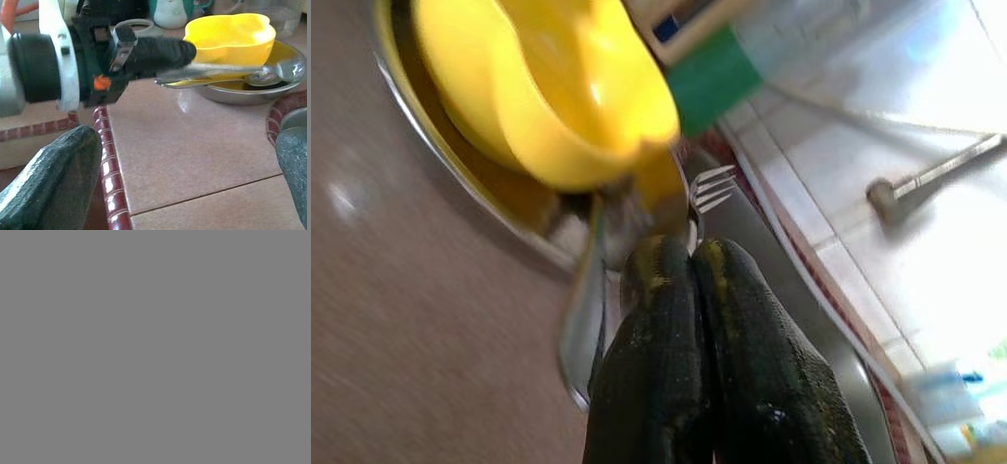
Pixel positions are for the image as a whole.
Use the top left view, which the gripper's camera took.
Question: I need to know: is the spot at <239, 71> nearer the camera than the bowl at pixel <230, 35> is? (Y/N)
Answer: Y

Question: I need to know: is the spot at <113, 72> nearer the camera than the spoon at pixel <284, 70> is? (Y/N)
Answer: Y

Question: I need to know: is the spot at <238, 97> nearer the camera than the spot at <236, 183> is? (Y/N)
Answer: N

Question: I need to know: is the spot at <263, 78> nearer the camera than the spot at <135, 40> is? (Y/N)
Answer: N

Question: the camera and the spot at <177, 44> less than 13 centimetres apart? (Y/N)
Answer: N

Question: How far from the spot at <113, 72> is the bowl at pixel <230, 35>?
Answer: around 21.8 centimetres

